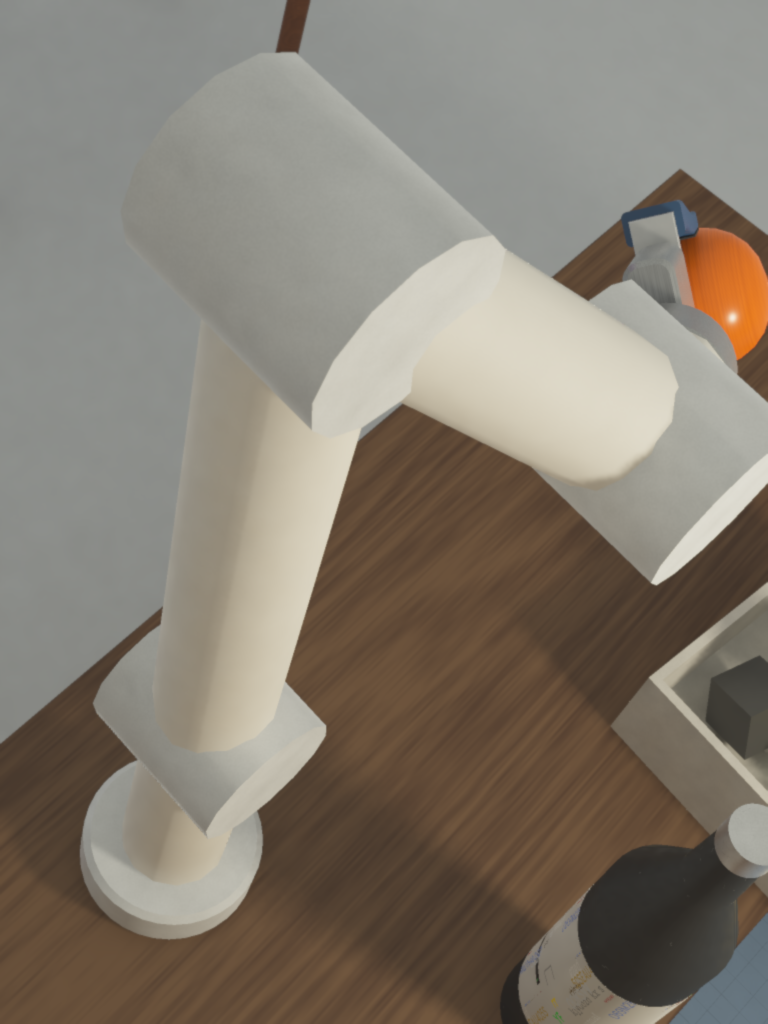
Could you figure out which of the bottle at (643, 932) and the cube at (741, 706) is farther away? the cube
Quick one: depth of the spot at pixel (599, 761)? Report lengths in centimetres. 110.5 cm
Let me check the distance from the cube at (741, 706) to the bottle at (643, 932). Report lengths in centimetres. 29.6 cm
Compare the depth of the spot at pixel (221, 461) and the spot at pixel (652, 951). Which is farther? the spot at pixel (652, 951)
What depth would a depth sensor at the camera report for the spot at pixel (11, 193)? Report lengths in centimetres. 209.1 cm
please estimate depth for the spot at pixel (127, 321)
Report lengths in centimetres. 202.5 cm
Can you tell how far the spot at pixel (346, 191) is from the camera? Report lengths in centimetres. 47.4 cm
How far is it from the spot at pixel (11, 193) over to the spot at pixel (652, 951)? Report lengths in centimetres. 153.7 cm
